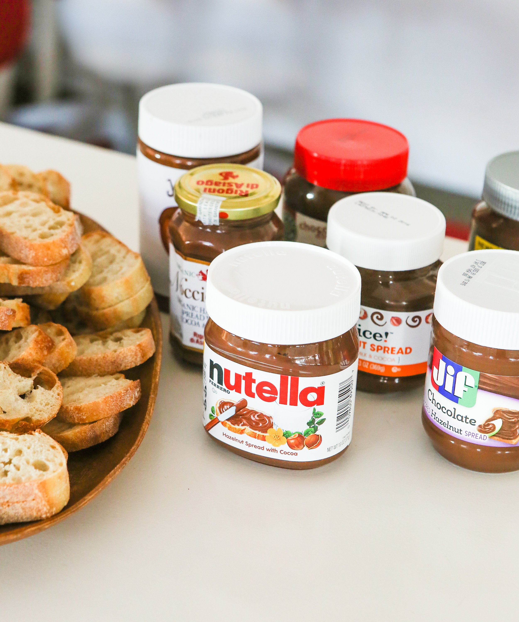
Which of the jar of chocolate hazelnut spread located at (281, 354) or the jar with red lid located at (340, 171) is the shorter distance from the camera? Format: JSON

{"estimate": "jar of chocolate hazelnut spread"}

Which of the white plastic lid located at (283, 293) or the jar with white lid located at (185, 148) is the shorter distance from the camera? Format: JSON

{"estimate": "white plastic lid"}

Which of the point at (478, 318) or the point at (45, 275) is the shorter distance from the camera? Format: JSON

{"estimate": "point at (478, 318)"}

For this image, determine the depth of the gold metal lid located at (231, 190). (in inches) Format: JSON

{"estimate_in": 26.4}

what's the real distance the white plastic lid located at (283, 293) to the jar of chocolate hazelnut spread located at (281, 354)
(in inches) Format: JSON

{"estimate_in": 1.3}

